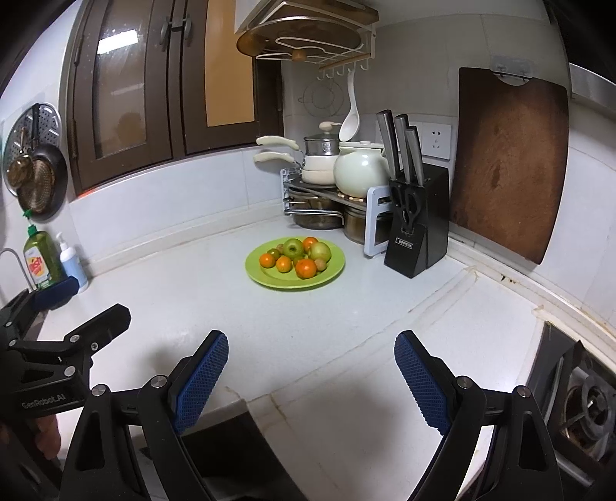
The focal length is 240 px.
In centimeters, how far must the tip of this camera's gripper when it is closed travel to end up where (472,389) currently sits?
8.8

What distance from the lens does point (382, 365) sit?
30.1 cm

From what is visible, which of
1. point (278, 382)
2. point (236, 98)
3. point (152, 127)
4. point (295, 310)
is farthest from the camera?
point (236, 98)

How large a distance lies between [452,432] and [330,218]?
0.668 metres

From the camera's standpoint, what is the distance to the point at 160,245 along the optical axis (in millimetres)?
627

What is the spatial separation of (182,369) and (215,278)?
45.8 cm

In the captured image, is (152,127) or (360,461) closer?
(360,461)

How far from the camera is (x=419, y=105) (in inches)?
18.55

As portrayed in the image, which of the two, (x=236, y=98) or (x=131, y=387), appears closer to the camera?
(x=131, y=387)

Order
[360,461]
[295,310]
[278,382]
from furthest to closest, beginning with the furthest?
1. [295,310]
2. [278,382]
3. [360,461]

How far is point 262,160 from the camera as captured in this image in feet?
2.247

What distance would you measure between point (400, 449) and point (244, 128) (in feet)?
2.957

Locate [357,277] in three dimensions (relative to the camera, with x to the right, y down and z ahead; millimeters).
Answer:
(98, 27, 493)

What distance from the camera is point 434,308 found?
1.294 ft

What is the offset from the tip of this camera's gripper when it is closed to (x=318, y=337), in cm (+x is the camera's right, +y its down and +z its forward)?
(1.0, 7.6, 22.7)

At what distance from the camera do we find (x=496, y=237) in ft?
1.346

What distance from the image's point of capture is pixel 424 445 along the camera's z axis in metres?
0.191

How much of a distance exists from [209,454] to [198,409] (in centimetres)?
24.7

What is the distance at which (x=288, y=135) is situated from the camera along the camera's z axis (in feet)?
2.502

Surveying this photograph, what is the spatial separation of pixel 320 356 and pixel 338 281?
19.2 centimetres

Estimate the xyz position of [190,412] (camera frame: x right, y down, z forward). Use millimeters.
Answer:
(-43, 53, 64)

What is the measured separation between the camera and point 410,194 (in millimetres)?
389

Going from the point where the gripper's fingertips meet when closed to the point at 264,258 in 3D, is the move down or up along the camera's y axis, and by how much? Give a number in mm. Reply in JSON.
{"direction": "up", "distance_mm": 51}

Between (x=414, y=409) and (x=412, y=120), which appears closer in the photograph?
(x=414, y=409)

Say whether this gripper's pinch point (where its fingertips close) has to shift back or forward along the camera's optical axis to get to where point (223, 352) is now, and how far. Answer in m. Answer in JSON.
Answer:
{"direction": "back", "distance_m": 0.029}

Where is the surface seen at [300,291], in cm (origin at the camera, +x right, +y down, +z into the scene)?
(-2.1, 5.1, 45.6)

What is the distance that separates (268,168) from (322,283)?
18.72 inches
